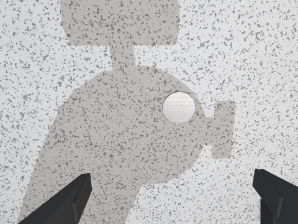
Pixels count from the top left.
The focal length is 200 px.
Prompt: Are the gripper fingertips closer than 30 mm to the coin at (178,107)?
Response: no

